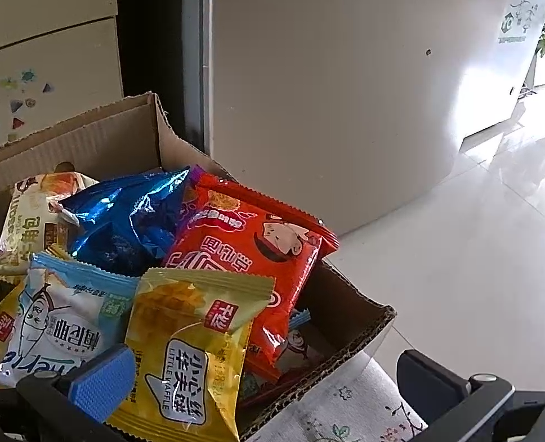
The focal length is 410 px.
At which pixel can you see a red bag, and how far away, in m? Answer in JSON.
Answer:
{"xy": [245, 258], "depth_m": 0.213}

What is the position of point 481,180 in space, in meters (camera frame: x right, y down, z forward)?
(0.546, -0.115, 0.999)

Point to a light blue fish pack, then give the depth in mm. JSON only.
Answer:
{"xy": [65, 320], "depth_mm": 184}

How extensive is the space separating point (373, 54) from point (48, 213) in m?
0.435

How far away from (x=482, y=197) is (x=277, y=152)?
2.177 ft

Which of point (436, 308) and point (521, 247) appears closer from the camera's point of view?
point (436, 308)

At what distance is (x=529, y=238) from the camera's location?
2.803 ft

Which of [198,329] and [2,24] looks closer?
[198,329]

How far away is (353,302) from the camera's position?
0.230 m

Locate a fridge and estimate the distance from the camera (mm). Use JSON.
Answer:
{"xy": [335, 39], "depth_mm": 456}

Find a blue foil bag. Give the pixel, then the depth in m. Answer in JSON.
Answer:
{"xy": [133, 219], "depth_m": 0.234}

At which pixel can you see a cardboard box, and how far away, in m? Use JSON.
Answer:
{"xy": [110, 140], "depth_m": 0.354}

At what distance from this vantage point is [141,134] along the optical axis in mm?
371

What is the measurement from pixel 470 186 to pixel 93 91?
88.2 centimetres

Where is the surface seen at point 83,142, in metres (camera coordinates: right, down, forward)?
(-0.165, -0.071, 0.336)

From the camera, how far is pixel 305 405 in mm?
248

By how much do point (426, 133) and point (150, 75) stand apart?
0.476 meters

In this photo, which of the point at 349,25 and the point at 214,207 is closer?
the point at 214,207

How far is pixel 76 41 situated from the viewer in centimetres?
38.5

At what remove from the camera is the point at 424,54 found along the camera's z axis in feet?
1.859

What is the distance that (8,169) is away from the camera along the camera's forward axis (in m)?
0.297

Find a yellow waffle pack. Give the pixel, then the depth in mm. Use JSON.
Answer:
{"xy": [189, 353], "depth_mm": 164}

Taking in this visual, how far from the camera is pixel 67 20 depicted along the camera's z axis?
0.363 metres
